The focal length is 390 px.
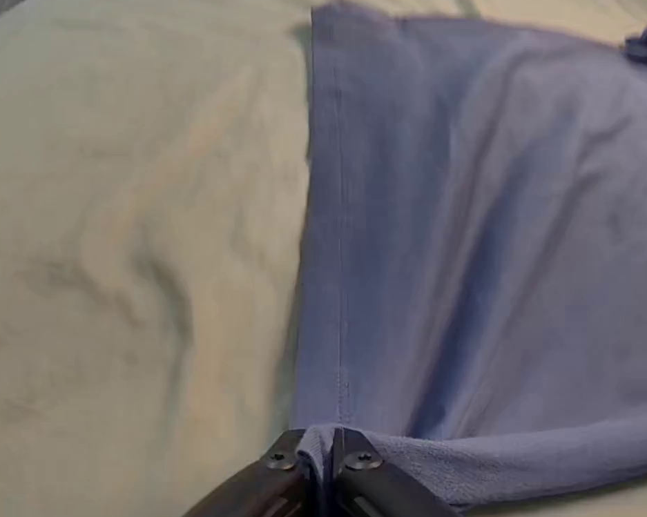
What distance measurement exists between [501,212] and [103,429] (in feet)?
0.721

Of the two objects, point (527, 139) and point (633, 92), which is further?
point (633, 92)

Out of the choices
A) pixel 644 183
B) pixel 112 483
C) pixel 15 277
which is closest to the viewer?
pixel 112 483

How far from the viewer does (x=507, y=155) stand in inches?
8.81

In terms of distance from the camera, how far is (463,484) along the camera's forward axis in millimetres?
121

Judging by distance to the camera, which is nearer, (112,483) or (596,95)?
(112,483)

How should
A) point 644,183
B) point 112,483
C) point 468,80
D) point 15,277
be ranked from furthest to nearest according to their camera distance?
point 468,80 > point 644,183 > point 15,277 > point 112,483

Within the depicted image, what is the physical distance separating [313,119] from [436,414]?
0.195 m

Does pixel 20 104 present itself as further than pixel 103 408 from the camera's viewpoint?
Yes

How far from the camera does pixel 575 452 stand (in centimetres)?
12.3

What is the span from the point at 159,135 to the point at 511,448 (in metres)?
0.272

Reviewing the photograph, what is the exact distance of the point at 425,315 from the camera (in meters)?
0.164

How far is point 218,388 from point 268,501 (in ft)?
0.280

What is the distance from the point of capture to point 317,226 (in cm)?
19.7

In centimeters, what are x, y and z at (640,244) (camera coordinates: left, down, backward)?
(-19.0, -0.9, -18.7)

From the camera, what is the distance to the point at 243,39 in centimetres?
34.1

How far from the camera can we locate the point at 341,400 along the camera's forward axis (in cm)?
14.4

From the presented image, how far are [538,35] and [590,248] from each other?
0.293 m

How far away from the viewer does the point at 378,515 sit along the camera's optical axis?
67 mm

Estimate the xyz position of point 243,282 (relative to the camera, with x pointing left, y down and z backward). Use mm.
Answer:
(37, 11, -180)

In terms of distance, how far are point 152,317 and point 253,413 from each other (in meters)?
0.066

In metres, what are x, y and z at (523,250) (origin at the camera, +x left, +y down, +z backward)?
(-0.100, -0.004, -0.181)

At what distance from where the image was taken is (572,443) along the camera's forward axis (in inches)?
4.92
